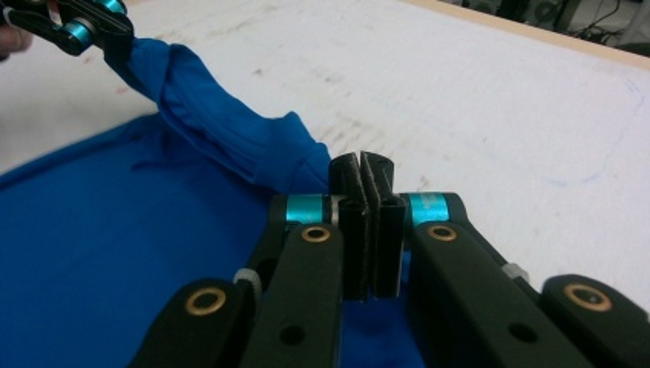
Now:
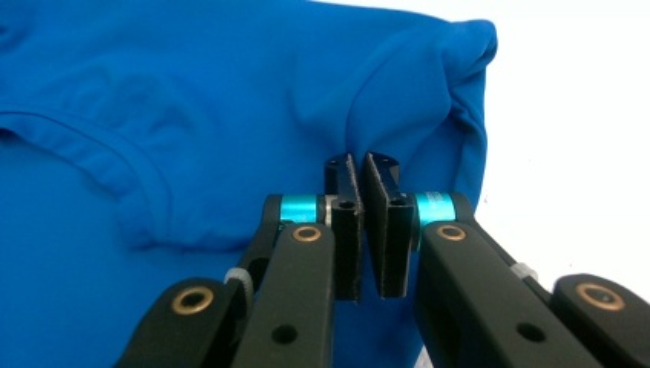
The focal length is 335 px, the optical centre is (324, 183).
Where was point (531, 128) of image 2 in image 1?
[564, 251]
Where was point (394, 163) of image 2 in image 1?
on the gripper
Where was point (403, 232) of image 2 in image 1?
on the gripper
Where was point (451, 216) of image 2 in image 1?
on the gripper
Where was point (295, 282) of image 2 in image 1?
on the gripper
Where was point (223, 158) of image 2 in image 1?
hidden
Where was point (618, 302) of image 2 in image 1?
on the gripper
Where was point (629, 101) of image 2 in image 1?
[634, 253]
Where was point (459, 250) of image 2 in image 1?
on the gripper
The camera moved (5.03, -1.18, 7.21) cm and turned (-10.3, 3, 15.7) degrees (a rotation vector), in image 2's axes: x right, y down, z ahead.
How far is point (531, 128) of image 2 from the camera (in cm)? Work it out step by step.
Match in image 1: (564, 251)
Lens distortion: small
Without the rotation = (564, 251) rotated by (10.3, -3, -15.7) degrees = (539, 127)
Disparity in x = 539 - 531 = 8 px, too small to triangulate
Estimated depth ≈ 12.7 cm
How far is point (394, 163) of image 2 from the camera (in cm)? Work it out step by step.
Match in image 1: it moves with the camera, so can't triangulate
Estimated depth ≈ 10.1 cm
